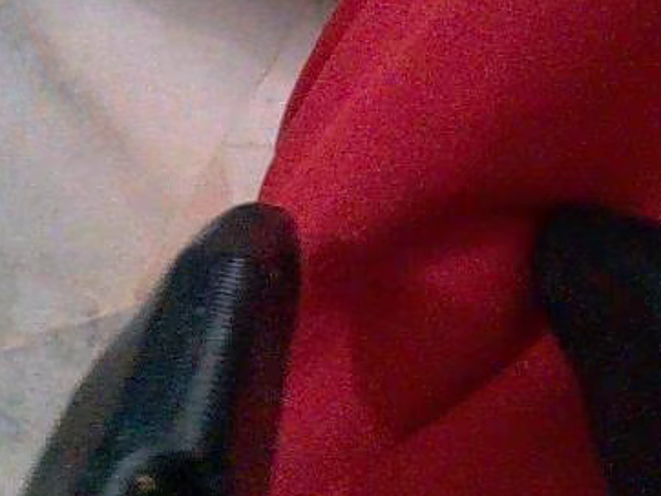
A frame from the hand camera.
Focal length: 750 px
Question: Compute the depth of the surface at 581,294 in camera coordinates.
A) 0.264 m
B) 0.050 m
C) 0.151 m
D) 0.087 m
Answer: D

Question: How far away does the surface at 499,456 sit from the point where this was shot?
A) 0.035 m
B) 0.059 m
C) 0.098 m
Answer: C

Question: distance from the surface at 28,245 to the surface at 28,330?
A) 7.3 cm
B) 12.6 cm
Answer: A

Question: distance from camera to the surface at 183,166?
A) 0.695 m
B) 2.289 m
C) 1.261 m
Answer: A

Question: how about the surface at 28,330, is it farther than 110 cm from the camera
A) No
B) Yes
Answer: A

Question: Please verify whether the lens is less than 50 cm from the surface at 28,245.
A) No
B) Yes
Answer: A

